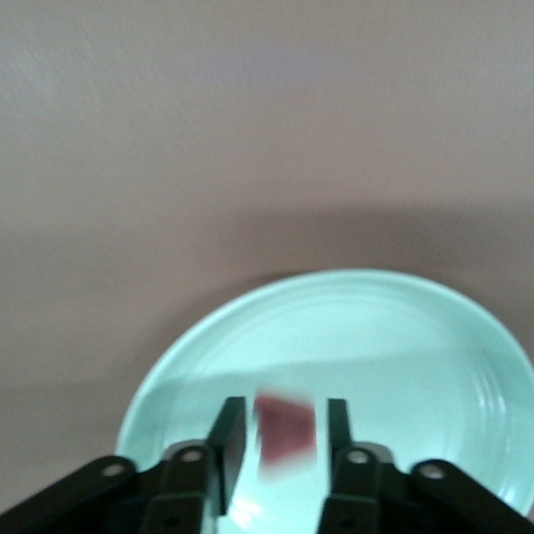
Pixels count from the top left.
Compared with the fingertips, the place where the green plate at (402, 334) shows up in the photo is higher.
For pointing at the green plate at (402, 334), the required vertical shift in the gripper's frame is up.
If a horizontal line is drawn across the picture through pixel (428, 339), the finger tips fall below it.
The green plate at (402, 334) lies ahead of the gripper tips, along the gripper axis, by 4.1cm.
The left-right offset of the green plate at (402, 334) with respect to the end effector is 5.1cm to the right.
